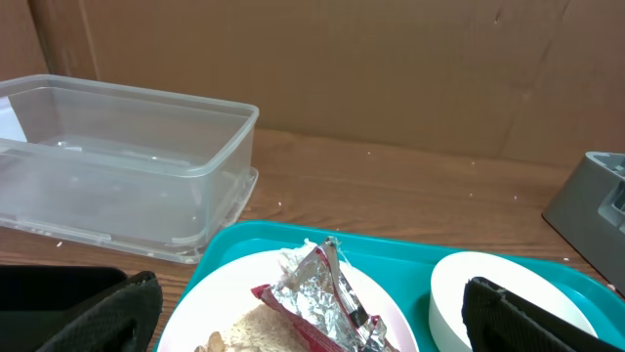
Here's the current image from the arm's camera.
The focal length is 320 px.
Horizontally, is the round white plate located at <220, 299> on the left of the gripper? True or false? -> true
Relative to the round white plate located at <220, 299>, where is the red-and-white wrapper located at <311, 296> along the camera's left/right, up/down and forward/back axes? -> 3.0 inches to the right, 0.8 inches up, 1.8 inches back
